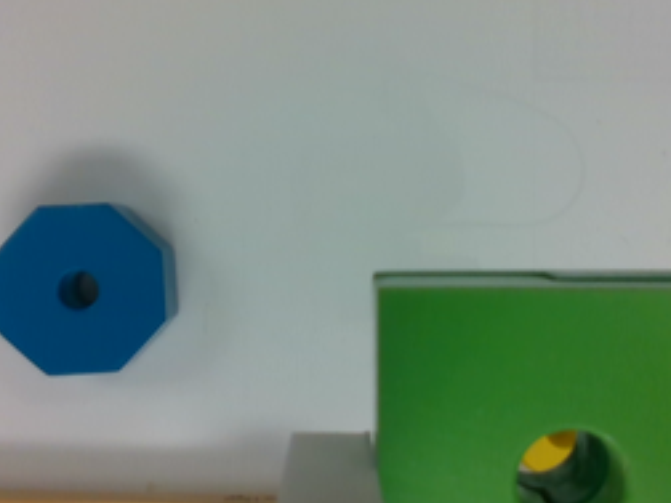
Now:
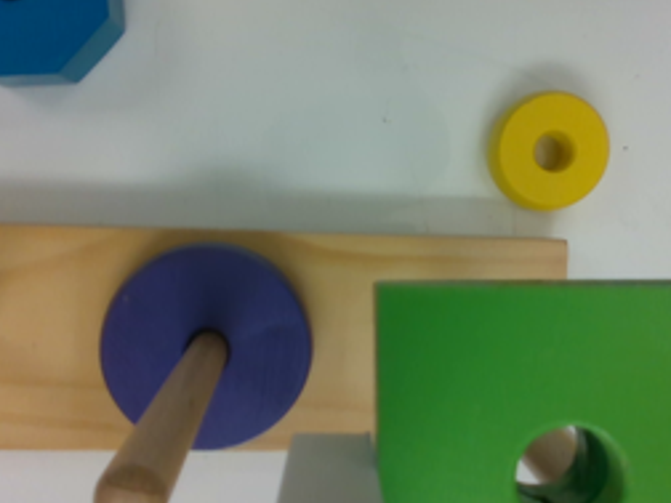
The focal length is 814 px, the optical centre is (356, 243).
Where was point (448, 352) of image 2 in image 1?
moved
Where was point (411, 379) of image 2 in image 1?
moved
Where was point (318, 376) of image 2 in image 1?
out of view
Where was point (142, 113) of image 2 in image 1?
[191, 384]
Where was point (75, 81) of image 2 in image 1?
[133, 361]
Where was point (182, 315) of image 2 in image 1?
out of view
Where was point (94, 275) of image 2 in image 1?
out of view
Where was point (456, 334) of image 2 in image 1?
moved
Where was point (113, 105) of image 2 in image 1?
[165, 377]
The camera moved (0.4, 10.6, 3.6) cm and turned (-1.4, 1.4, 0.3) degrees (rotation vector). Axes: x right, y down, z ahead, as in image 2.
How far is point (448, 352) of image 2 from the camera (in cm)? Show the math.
Match in image 1: it moved, so can't triangulate
Depth ~ 11.9 cm
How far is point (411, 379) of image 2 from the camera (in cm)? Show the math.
Match in image 1: it moved, so can't triangulate
Depth ~ 11.9 cm
